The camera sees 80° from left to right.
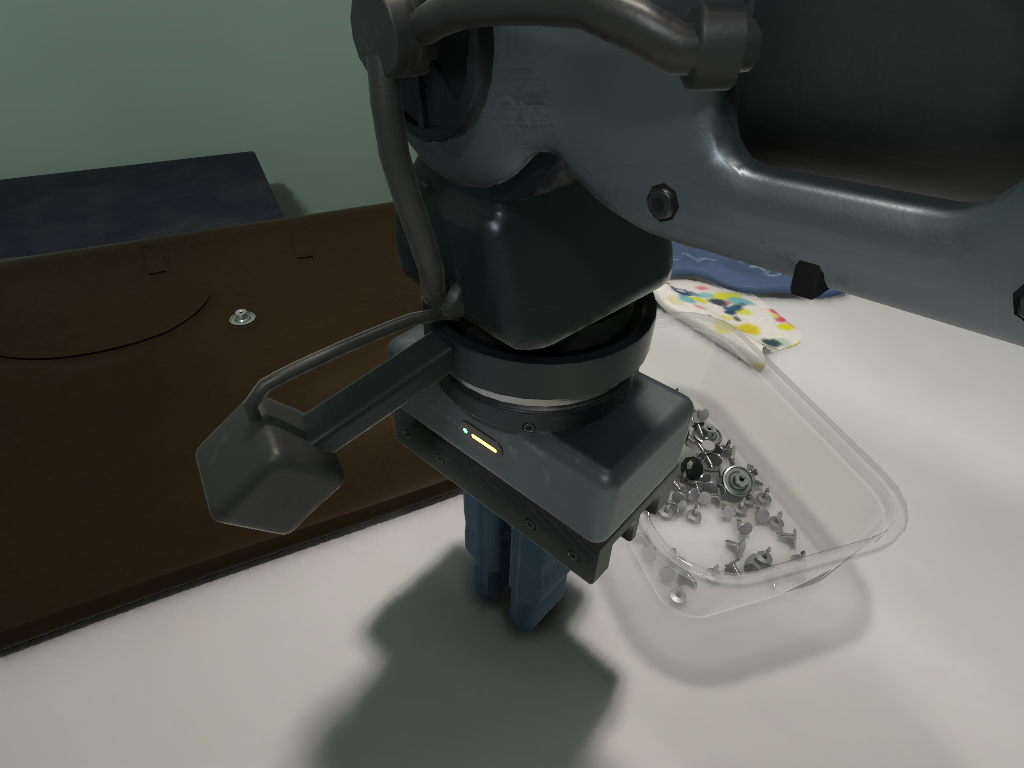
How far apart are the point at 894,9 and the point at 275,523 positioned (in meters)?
0.151

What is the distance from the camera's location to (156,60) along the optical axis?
0.744 meters

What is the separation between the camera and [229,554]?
0.931ft

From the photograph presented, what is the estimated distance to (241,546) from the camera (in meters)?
0.286

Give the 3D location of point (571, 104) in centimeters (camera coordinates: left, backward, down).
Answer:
(-1.0, -10.1, -4.7)

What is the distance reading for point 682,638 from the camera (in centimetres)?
27.1

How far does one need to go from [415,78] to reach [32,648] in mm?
289

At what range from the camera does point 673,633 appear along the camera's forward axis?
0.273 meters

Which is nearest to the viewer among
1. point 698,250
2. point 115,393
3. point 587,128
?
point 587,128

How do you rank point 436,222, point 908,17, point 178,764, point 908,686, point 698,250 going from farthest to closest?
point 698,250, point 908,686, point 178,764, point 436,222, point 908,17

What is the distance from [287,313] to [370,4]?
0.362m

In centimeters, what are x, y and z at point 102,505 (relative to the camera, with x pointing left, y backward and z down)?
(20.8, -30.8, 6.2)

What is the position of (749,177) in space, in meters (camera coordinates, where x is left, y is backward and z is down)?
(-0.033, -0.085, -0.029)

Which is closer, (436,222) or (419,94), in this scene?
(419,94)

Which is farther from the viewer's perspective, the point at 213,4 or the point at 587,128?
the point at 213,4

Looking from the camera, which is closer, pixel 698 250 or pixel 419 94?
pixel 419 94

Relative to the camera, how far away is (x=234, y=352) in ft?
1.315

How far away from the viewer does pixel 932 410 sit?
0.398m

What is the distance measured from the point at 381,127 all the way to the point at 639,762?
23.8 centimetres

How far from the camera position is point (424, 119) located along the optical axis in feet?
0.401

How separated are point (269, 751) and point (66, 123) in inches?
32.41

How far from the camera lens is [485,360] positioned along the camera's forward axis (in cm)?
15.7

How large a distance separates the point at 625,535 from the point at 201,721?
183 mm
